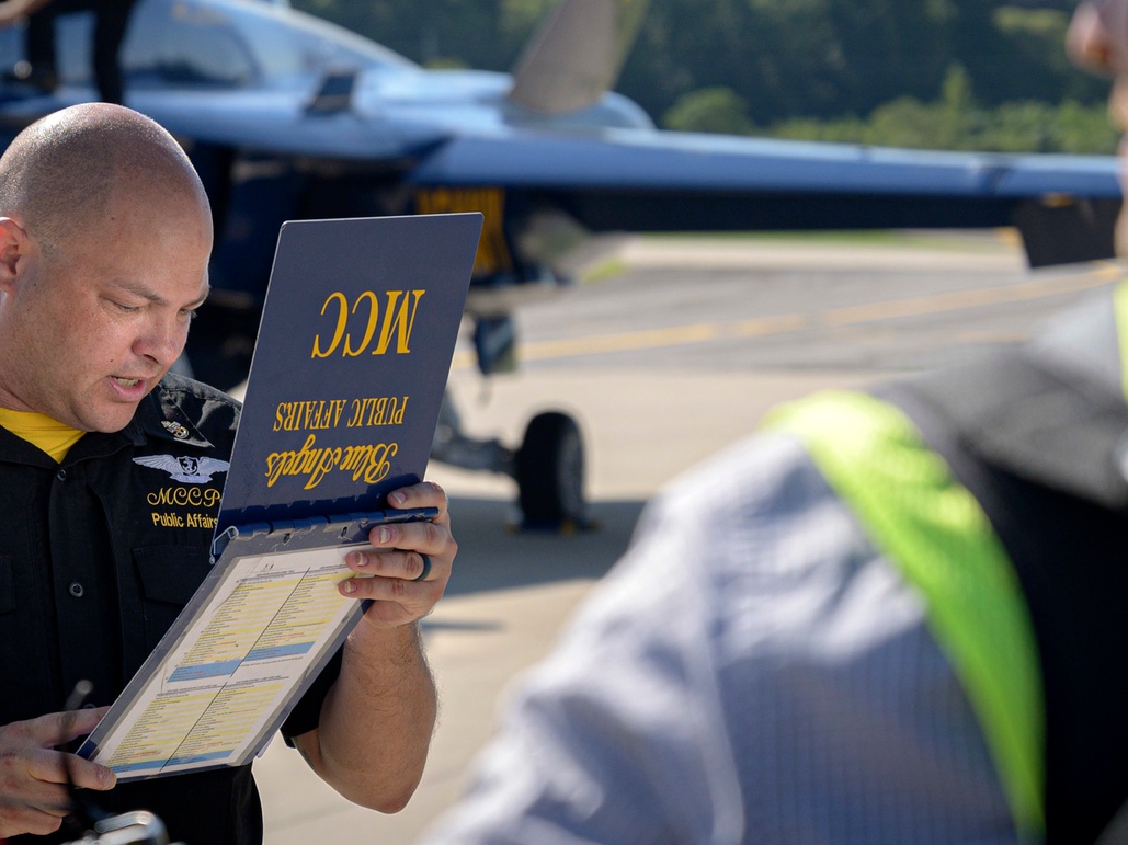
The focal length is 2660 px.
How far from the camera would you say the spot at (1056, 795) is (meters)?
1.22

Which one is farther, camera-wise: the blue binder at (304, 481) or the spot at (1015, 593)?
blue binder at (304, 481)

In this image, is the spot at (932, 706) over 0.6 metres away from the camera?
yes

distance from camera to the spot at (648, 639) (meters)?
1.28

